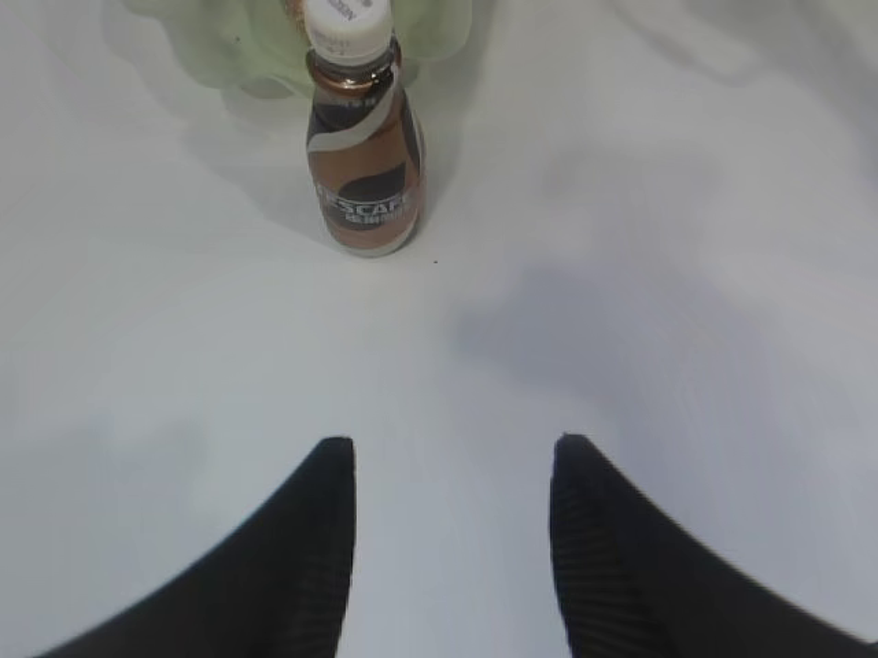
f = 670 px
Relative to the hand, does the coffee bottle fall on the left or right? Left
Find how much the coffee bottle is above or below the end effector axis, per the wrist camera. Up 0.040 m
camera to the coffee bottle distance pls ~0.284 m
